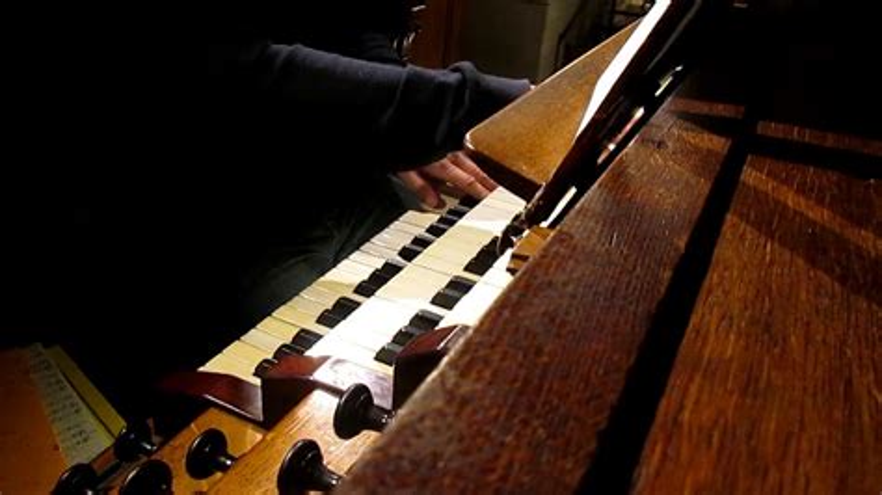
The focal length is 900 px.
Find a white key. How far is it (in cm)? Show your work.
Pixel: (374, 324)
Opposite edges: (335, 337), (414, 309)
Size in pixels = sqrt((414 - 335)**2 + (337 - 309)**2) = 84 px
Actual size ~ 9.5 cm
Distance = focal length * actual size / size in pixels = 900 * 9.5 / 84 = 101.8 cm
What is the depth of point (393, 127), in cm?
129.0
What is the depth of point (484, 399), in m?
0.518
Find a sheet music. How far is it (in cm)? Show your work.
Pixel: (67, 410)
Opposite edges: (30, 347), (93, 456)
Size in pixels = sqrt((93 - 30)**2 + (456 - 347)**2) = 126 px
Actual size ~ 16.6 cm
Distance = focal length * actual size / size in pixels = 900 * 16.6 / 126 = 118.6 cm
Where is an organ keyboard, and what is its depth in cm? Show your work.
Pixel: (387, 293)
Opposite edges: (209, 371), (521, 207)
Size in pixels = sqrt((521 - 209)**2 + (371 - 207)**2) = 352 px
Actual size ~ 43.5 cm
Distance = focal length * actual size / size in pixels = 900 * 43.5 / 352 = 111.2 cm
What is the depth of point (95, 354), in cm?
138.8
